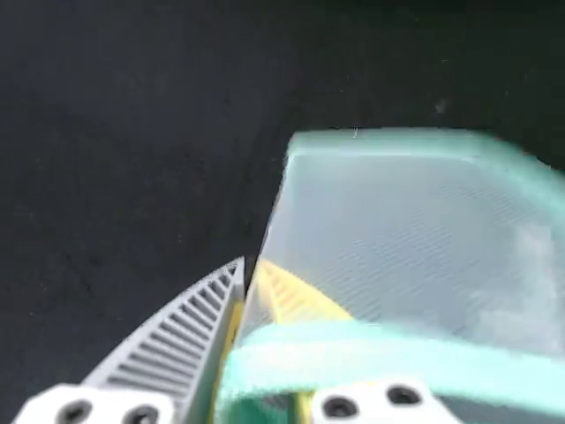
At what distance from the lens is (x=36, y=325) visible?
231 millimetres

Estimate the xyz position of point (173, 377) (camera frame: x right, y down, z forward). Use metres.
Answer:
(-0.021, 0.036, 0.084)

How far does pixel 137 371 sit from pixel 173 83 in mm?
197

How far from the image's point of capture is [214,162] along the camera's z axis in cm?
24.1

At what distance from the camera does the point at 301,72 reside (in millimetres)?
249

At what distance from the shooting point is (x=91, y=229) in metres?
0.24

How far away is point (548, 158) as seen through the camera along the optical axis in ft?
0.82

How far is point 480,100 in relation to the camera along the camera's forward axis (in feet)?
0.83

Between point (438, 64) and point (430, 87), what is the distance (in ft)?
0.05

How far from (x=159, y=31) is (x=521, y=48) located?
9.06 inches

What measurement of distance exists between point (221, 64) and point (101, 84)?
7.4 centimetres

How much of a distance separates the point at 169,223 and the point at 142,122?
64 millimetres

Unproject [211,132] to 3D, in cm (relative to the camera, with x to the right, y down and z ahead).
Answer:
(-3.7, -4.5, 24.3)

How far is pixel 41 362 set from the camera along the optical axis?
229 mm

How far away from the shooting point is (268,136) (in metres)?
0.24

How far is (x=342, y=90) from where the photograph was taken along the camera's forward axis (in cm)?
25.1

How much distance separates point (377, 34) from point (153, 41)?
0.14m

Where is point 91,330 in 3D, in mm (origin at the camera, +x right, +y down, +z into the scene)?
(-104, 71, 231)
